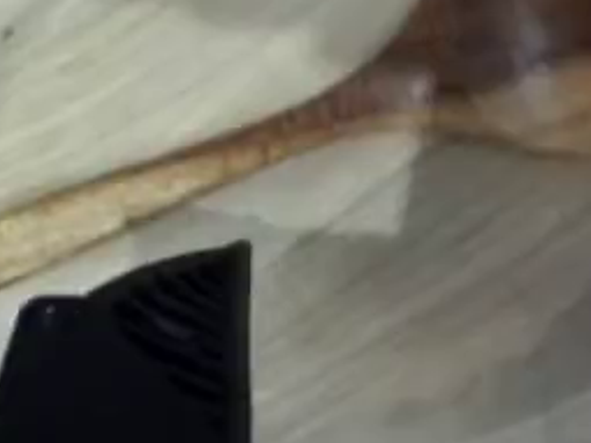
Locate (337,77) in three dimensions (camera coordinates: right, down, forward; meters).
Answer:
(0.011, -0.037, 0.215)

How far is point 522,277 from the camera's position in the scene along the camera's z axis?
22.1 cm

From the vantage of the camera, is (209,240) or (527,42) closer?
(527,42)

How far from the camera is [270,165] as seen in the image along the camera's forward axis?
0.218 meters

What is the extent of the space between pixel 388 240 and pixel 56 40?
10.4 centimetres

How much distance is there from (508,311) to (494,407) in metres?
0.027

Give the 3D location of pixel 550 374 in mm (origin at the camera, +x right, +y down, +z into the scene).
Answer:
(67, 40, 226)

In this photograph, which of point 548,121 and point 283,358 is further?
point 283,358

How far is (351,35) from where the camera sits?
0.212m

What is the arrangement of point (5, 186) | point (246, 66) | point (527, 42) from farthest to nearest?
point (5, 186) > point (246, 66) > point (527, 42)

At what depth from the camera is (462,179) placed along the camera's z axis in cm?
21.6

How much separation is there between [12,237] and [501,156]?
133 mm

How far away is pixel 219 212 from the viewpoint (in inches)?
9.05

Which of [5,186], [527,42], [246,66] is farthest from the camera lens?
[5,186]

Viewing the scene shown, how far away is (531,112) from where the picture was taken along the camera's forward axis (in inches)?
7.94

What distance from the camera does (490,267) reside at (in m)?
0.221

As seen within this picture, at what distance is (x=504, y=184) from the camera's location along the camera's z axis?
215mm

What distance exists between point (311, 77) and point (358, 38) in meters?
0.015

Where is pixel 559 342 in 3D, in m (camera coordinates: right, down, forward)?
(0.068, 0.031, 0.223)

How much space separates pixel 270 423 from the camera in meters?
0.244

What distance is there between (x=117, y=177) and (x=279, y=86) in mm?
50

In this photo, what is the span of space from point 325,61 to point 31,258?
0.098 m

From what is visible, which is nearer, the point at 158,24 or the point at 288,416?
the point at 158,24
